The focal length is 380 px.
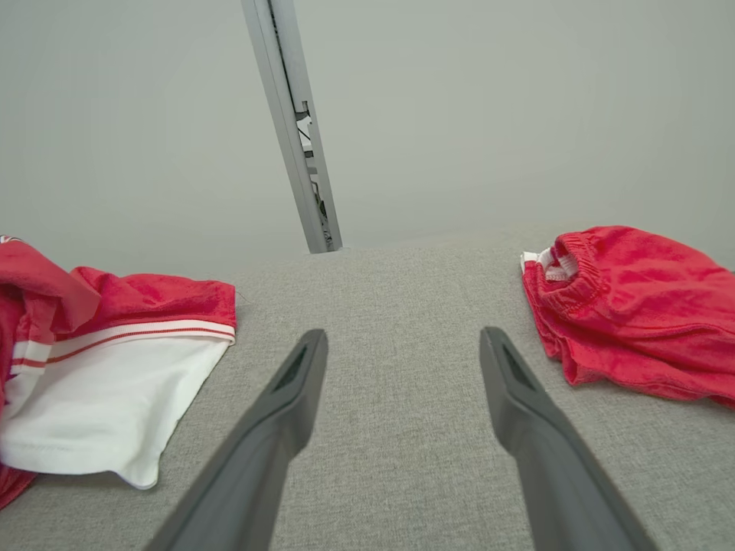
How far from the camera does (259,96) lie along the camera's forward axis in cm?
61.3

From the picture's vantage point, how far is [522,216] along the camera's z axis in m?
0.71

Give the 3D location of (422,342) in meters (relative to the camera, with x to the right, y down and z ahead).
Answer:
(0.038, 0.047, 0.261)

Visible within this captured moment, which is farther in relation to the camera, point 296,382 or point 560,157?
point 560,157

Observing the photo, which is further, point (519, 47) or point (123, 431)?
point (519, 47)

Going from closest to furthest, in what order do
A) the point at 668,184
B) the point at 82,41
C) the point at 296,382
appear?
the point at 296,382
the point at 82,41
the point at 668,184

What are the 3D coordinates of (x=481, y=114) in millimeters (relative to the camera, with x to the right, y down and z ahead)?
(191, -270, 625)

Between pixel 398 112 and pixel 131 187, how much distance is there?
474 mm

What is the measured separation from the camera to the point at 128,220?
27.90 inches

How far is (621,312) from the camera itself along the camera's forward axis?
8.01 inches

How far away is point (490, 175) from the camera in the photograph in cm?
67.6

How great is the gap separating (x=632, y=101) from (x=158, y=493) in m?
0.79

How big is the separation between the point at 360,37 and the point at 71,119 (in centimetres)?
47.5

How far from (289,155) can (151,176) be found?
0.780ft

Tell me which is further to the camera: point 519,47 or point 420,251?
point 519,47

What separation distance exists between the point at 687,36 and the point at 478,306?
0.64 meters

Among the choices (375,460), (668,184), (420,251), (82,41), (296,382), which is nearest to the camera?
(296,382)

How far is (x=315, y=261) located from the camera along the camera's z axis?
0.42m

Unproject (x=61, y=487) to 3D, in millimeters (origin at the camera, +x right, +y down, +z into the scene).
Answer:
(-162, 112, 207)

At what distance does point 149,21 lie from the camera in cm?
56.1

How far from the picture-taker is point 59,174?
0.67m

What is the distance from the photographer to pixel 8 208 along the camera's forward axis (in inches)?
27.21

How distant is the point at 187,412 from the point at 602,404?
239mm
